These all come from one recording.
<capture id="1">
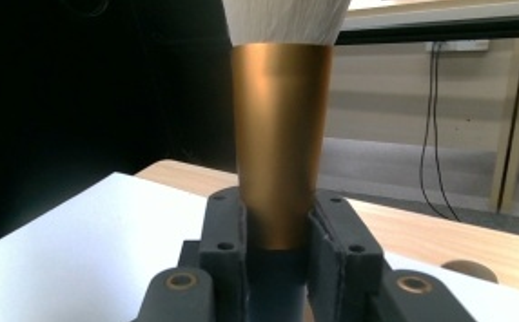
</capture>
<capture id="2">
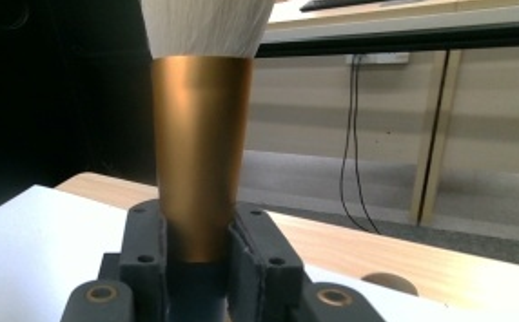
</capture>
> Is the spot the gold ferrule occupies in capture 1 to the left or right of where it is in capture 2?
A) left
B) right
B
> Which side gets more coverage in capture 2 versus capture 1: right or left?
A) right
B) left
A
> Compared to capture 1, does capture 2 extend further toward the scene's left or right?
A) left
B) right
B
